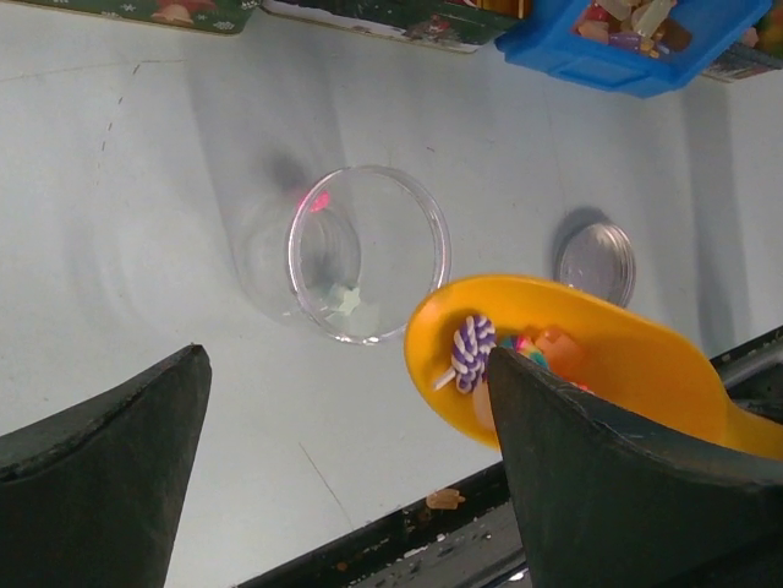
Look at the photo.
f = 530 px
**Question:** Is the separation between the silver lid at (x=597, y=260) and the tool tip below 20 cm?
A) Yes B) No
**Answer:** B

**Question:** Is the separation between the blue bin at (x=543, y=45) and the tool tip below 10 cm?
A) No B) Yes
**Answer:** A

